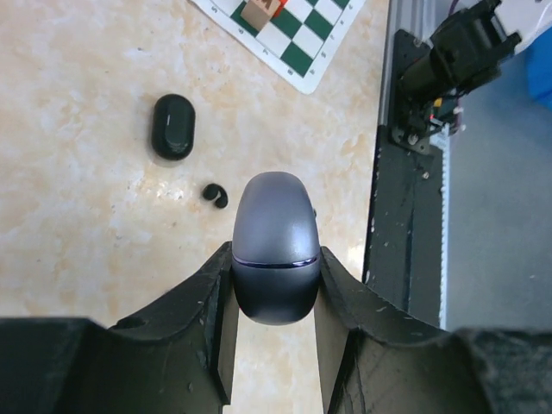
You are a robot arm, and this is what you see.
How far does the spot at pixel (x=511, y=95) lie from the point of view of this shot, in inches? about 26.5 in
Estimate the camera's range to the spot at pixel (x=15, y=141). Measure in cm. about 30.5 cm
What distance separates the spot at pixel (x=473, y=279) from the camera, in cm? about 50.9 cm
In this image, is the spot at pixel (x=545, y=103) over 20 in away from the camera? yes
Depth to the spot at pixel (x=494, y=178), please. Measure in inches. about 23.1 in
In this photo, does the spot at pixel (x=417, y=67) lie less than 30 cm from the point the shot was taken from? no
